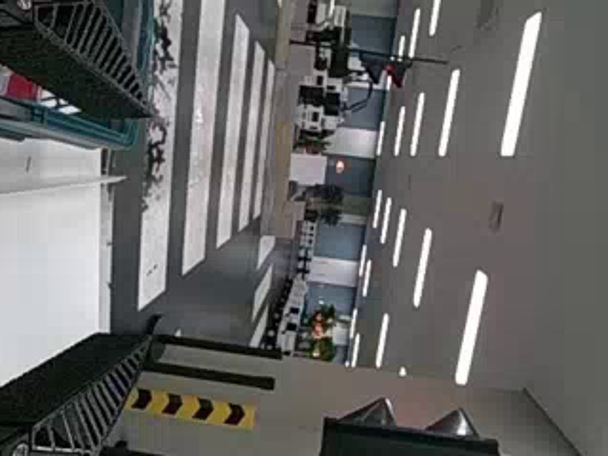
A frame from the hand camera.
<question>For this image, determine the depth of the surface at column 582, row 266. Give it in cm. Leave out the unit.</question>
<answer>258.6</answer>
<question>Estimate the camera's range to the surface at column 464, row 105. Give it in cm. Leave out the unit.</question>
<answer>547.2</answer>
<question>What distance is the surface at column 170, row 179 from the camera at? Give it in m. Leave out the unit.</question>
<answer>2.730</answer>
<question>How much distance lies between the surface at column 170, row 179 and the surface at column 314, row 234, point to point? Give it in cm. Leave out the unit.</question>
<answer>1099.2</answer>
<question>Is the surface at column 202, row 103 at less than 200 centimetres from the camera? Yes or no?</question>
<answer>No</answer>
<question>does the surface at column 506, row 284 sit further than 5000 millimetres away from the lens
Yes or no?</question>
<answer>No</answer>
